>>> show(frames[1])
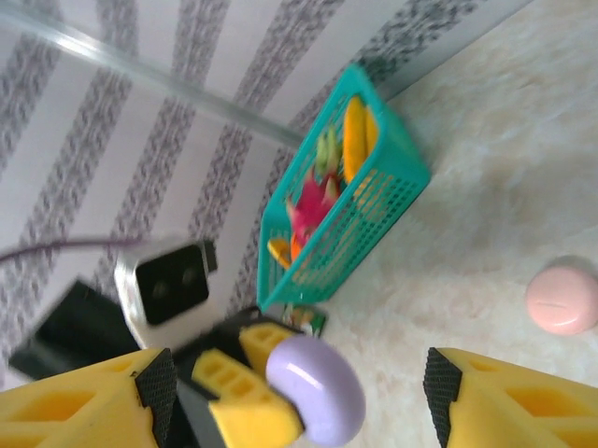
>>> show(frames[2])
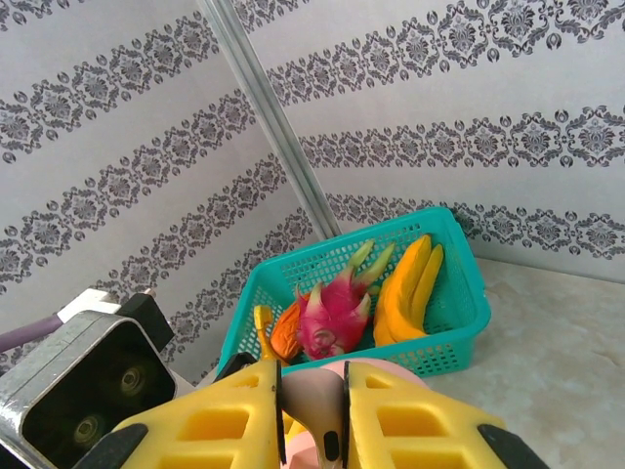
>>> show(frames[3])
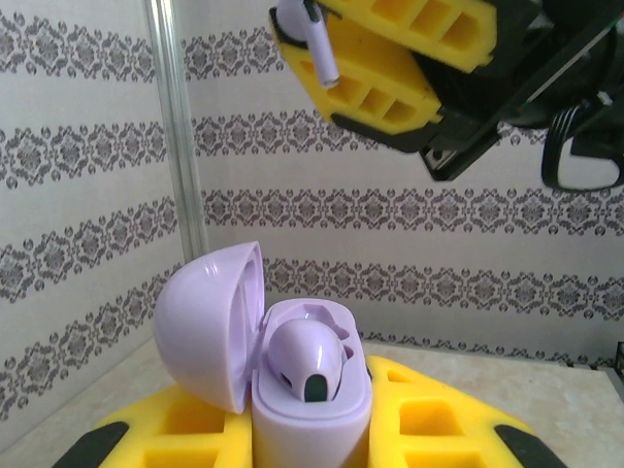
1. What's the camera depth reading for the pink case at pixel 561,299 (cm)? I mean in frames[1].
25.2
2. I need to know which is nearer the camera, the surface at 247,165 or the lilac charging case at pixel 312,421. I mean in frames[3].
lilac charging case at pixel 312,421
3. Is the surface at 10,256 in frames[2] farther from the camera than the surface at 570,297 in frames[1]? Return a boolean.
true
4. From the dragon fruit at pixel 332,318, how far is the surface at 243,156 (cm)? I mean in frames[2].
37.0
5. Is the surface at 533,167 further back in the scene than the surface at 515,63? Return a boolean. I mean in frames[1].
false
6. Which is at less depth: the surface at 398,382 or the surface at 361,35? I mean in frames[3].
surface at 398,382
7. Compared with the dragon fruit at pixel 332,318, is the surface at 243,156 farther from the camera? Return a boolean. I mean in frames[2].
true
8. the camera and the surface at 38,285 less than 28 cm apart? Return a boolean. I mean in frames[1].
false
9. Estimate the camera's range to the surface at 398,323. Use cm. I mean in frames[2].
49.8
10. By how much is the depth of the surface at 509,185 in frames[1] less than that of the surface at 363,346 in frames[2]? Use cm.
19.9
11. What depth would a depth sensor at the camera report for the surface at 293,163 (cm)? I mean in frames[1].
68.2
